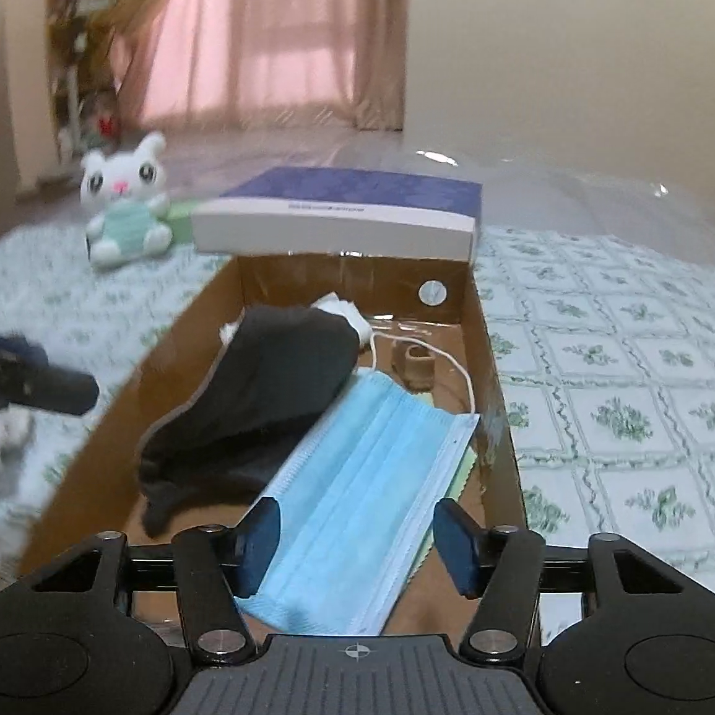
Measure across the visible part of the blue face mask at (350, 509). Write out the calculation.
Actual size ~ 8.9 cm
Opposite edges: (275, 475), (422, 543)
Size in pixels = sqrt((422 - 275)**2 + (543 - 475)**2) = 162 px
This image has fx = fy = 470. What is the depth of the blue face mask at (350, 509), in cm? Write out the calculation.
Distance = focal length * actual size / size in pixels = 470 * 8.9 / 162 = 25.8 cm
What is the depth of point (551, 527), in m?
0.248
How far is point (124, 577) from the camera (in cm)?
8.1
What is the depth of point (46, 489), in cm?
26.3
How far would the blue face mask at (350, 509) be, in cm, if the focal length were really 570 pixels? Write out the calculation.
Distance = focal length * actual size / size in pixels = 570 * 8.9 / 162 = 31.3 cm
